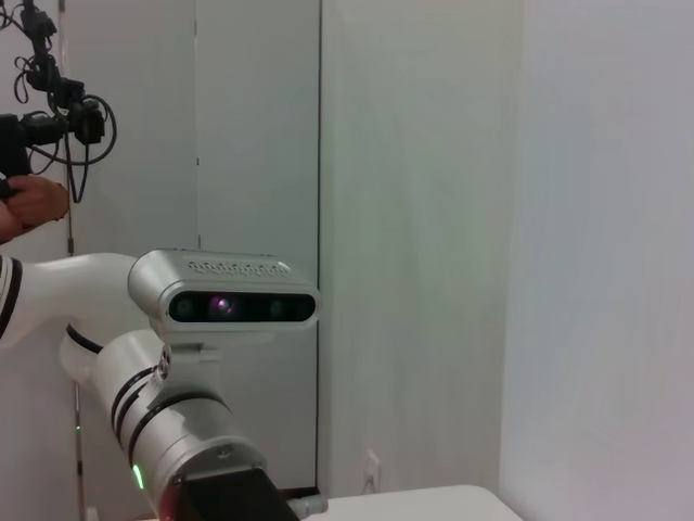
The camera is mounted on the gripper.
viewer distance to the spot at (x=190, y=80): 209.3 cm
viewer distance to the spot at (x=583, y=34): 67.5 cm
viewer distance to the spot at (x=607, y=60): 64.2 cm
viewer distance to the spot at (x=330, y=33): 208.5 cm
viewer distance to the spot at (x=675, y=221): 56.3 cm
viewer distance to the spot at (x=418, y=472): 147.4 cm
